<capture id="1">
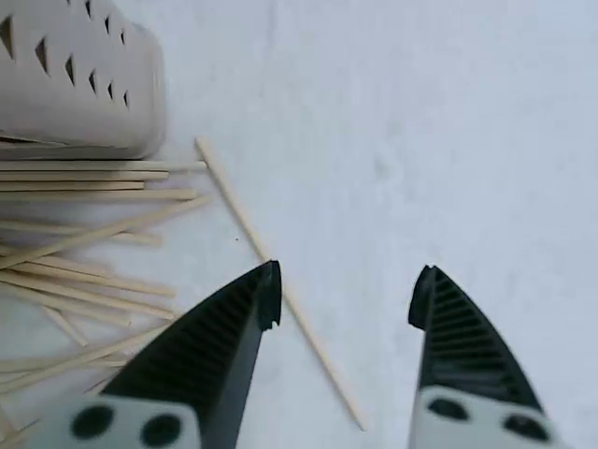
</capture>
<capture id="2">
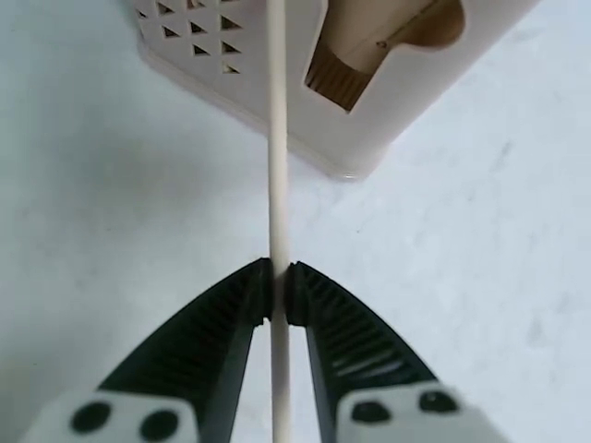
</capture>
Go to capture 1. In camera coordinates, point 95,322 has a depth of 250 mm.
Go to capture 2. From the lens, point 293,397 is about 201 mm away.
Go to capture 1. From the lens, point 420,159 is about 251 mm away.
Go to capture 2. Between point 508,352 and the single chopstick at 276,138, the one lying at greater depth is point 508,352.
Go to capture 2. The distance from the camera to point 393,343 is 96 mm.
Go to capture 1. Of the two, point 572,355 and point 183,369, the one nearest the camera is point 183,369.
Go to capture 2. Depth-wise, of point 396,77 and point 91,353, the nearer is point 396,77.
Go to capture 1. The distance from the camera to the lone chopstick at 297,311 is 253 mm.
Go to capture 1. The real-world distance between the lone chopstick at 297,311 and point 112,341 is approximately 111 mm.
